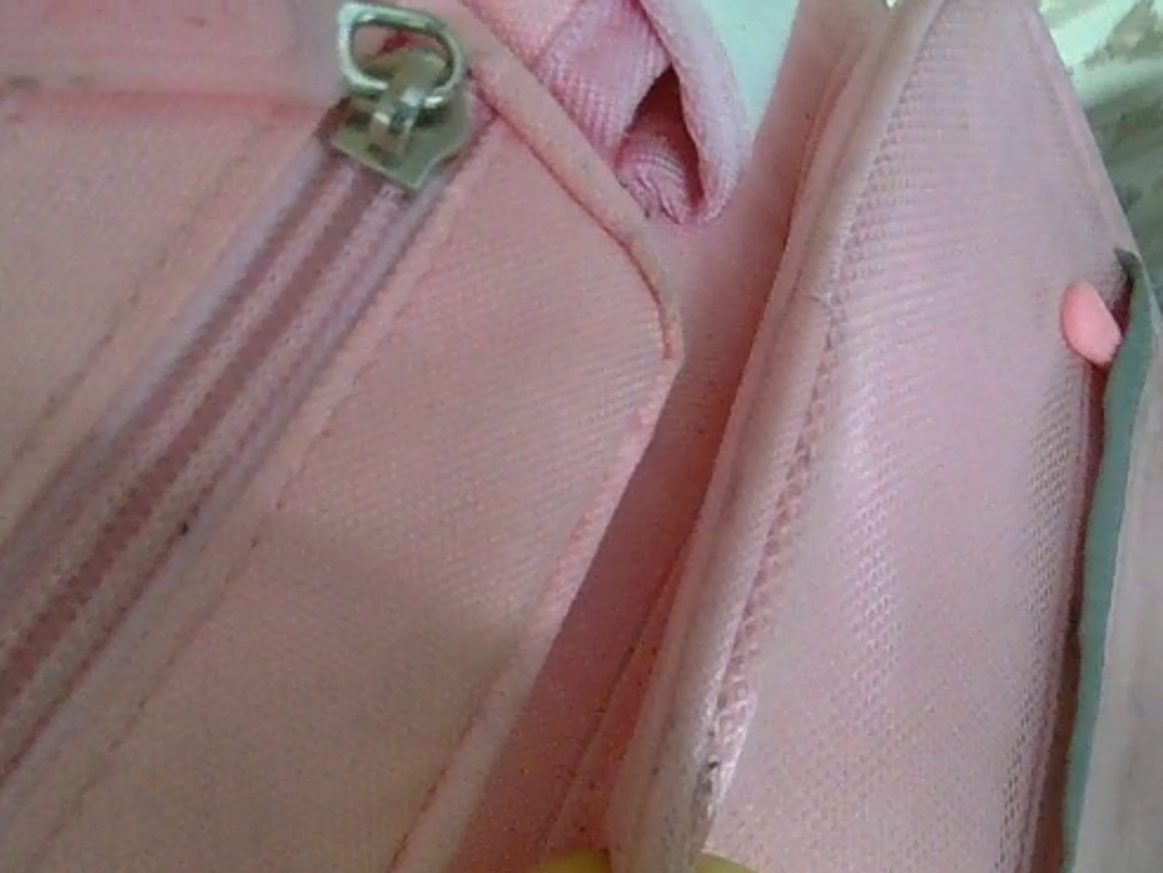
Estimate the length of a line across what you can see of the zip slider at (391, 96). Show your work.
Actual span: about 1.0 cm
Opposite edges: (350, 94), (465, 101)
Apparent span = sqrt((465 - 350)^2 + (101 - 94)^2) = 115 px
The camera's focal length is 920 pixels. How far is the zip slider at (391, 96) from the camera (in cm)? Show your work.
Depth = focal length * actual span / apparent span = 920 * 1.0 / 115 = 8.0 cm
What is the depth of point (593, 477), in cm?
9.1
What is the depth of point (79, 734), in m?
0.065
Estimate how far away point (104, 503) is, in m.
0.067
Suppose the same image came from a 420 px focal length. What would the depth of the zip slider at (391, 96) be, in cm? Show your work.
Depth = focal length * actual span / apparent span = 420 * 1.0 / 115 = 3.7 cm
